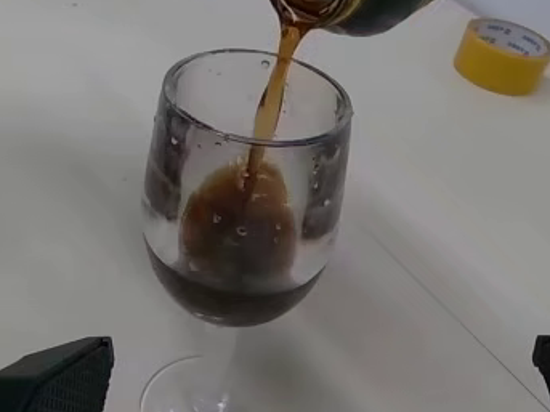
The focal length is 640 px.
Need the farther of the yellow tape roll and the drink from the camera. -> The yellow tape roll
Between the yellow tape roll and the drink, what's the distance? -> About 47.2 cm
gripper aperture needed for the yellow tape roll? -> About 8.7 cm
